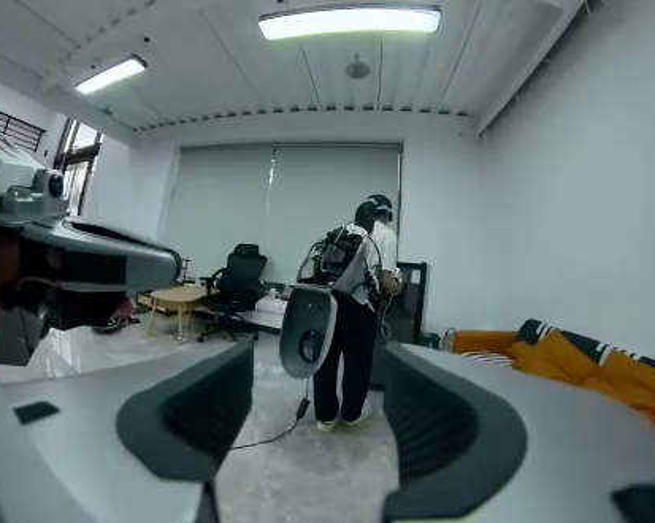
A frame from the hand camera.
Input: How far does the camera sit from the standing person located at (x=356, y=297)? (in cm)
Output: The camera is 121.3 cm from the standing person located at (x=356, y=297).
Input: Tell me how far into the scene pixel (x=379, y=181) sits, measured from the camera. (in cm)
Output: 305.7 cm, roughly.
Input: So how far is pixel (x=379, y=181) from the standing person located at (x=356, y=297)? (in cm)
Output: Straight line: 229.4 cm.
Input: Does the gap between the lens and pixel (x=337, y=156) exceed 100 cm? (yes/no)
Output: Yes.
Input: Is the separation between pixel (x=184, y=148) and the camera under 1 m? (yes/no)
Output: No.
